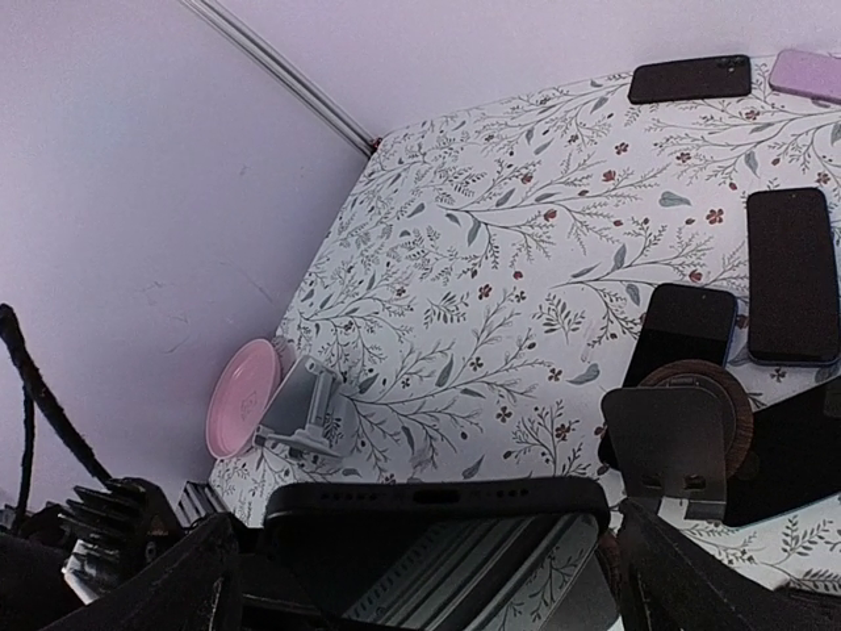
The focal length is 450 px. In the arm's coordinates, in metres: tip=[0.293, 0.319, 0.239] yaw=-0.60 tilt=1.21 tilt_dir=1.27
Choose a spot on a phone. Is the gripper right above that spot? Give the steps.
Phone: pixel (793, 329)
Spot straight below the gripper: (428, 541)
Offset right in the image: about 0.141 m
Offset up in the image: about 0.112 m
Image right, in the arm's axes = (cos(yaw), sin(yaw)) = (cos(-0.60), sin(-0.60)) = (0.825, -0.565)
Image up, in the arm's axes = (-sin(yaw), cos(yaw)) = (0.565, 0.825)
Move = offset right * image right + offset up * image up = 0.141 * (0.825, -0.565) + 0.112 * (0.565, 0.825) = (0.180, 0.013) m
New position = tip + move = (0.293, 0.319) + (0.180, 0.013) = (0.473, 0.332) m
Distance to move = sqrt(0.180^2 + 0.013^2) = 0.180 m
Lined up (within 0.02 m)? 0.180 >= 0.02, so no
